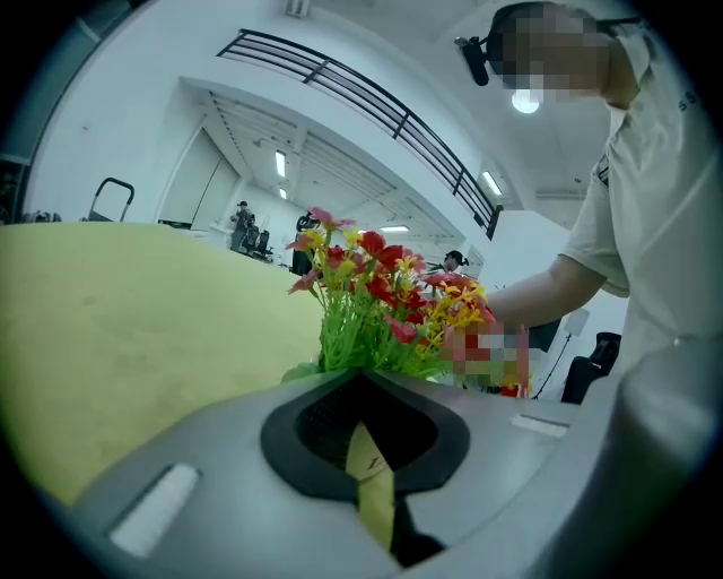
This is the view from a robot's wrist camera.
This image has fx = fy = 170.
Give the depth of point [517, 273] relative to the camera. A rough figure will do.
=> 2.6 meters
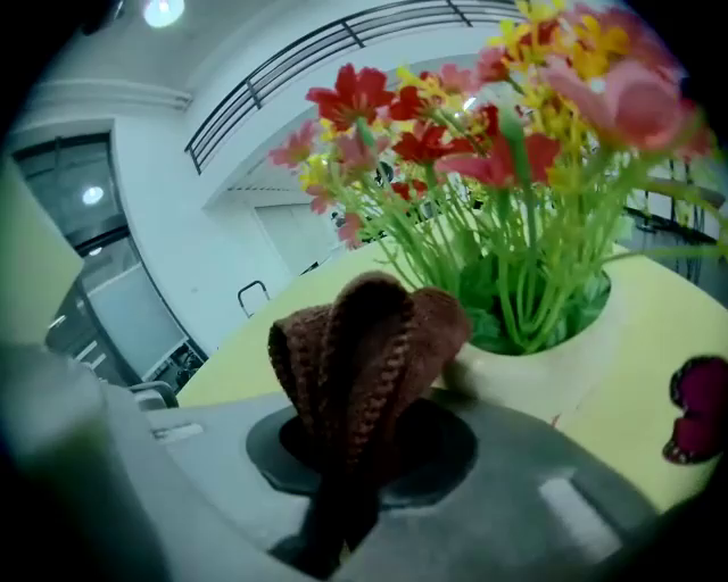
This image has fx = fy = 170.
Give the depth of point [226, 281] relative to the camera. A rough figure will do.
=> 2.3 meters
